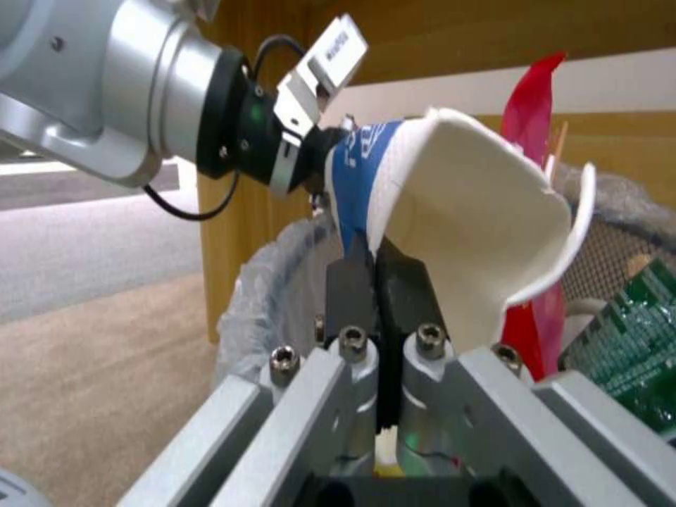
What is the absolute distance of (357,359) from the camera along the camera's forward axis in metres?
0.09

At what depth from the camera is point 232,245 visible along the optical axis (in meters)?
0.95

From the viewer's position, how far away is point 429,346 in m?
0.09

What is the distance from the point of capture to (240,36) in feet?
3.11
